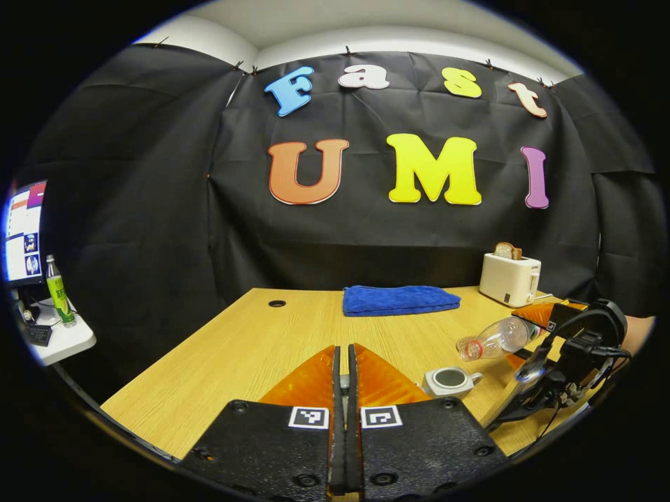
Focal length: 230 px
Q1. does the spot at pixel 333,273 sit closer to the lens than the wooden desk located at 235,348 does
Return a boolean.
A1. false

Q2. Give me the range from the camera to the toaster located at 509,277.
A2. approx. 49 centimetres

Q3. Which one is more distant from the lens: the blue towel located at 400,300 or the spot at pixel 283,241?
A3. the spot at pixel 283,241

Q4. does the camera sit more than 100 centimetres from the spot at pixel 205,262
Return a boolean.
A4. false

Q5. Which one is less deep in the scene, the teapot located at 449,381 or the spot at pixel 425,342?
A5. the teapot located at 449,381

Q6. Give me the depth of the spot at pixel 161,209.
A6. approx. 56 centimetres

